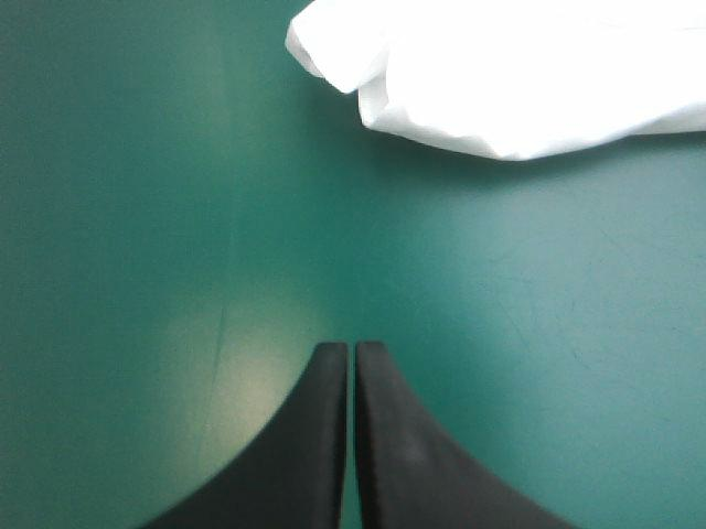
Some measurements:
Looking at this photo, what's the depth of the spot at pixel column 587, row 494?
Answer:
286 millimeters
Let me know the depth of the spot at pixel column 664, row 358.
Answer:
290 millimeters
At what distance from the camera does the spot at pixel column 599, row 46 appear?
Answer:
320 millimeters
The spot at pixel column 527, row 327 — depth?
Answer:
307 millimeters
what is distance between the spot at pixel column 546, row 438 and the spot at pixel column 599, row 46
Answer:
224 millimeters
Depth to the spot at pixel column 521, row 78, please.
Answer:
324 millimeters
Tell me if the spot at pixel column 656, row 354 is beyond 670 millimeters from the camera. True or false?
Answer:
false
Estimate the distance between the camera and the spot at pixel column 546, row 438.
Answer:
295 millimeters
